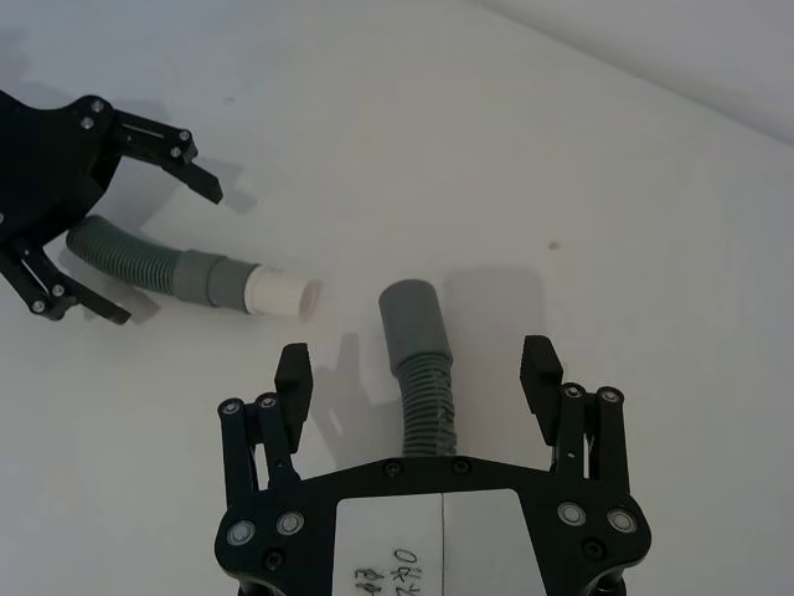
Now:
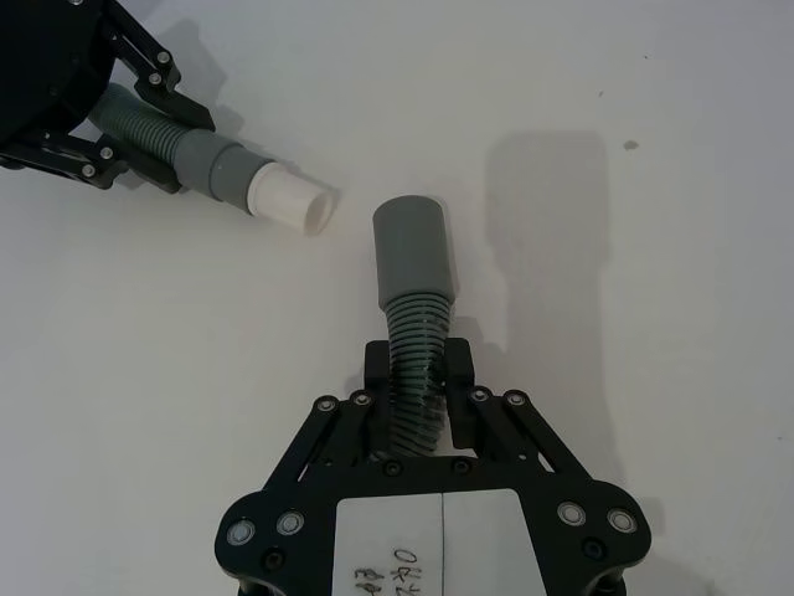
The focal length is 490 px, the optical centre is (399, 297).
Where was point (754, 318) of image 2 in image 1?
[652, 377]
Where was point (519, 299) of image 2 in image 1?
[467, 367]
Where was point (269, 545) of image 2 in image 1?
on the gripper
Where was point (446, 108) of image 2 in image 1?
[403, 217]
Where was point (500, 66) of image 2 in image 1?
[446, 186]
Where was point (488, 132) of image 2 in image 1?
[438, 235]
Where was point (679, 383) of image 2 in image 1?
hidden
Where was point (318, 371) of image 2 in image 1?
hidden
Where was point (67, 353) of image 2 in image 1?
[50, 424]
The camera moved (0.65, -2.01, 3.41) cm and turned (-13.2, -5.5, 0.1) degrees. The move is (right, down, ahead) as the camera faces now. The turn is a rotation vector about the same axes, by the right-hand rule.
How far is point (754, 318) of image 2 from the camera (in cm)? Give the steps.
Same point in image 1: (652, 377)
Lens distortion: small
Without the rotation = (652, 377) rotated by (13.2, 5.5, -0.1) degrees = (712, 264)
Shift in y = 264 - 318 = -54 px
Pixels from centre = 264 - 297 = -33 px
Depth = (focal length * move down - pixels from centre * move ahead) / shift = (490 * (-2.01) - (-33) * 3.41) / (-54) = (-984.9 - (-112.53)) / (-54) = -872.37 / (-54) = 16.2 cm
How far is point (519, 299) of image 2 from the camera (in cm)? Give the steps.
Same point in image 1: (467, 367)
Lens distortion: small
Without the rotation = (467, 367) rotated by (13.2, 5.5, -0.1) degrees = (515, 254)
Shift in y = 254 - 299 = -45 px
Pixels from centre = 254 - 297 = -43 px
Depth = (focal length * move down - pixels from centre * move ahead) / shift = (490 * (-2.01) - (-43) * 3.41) / (-45) = (-984.9 - (-146.63)) / (-45) = -838.27 / (-45) = 18.6 cm
